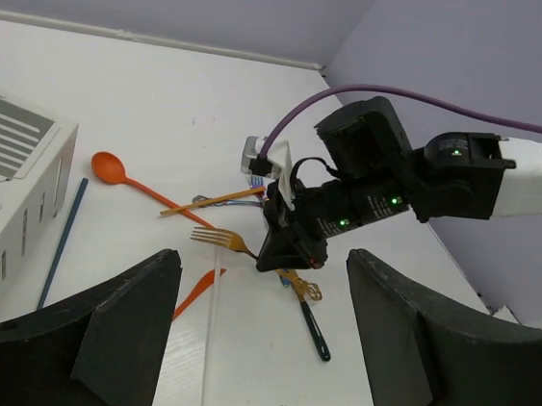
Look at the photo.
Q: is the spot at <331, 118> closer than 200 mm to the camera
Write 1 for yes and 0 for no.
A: 0
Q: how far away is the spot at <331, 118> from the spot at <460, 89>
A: roughly 576 mm
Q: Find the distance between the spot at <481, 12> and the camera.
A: Maybe 746 mm.
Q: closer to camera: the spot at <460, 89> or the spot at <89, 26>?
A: the spot at <89, 26>
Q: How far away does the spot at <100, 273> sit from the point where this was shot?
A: The depth is 401 mm.
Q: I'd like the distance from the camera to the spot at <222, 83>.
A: 731 mm or so.
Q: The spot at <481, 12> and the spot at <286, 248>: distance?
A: Around 664 mm, point to point.
